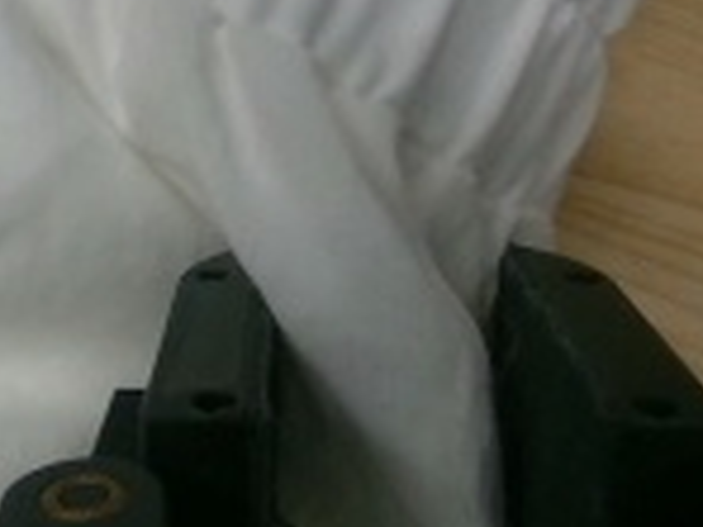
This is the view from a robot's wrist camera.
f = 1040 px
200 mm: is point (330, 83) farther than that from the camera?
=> no
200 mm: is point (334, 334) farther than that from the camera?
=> no
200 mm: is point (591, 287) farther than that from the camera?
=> no
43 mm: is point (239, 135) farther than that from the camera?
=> yes
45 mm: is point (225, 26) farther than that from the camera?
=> yes
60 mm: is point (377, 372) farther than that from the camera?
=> yes
